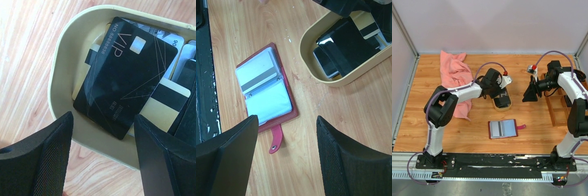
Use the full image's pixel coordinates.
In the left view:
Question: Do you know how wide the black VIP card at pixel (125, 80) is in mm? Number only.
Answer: 59

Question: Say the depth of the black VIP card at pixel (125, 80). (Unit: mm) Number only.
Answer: 146

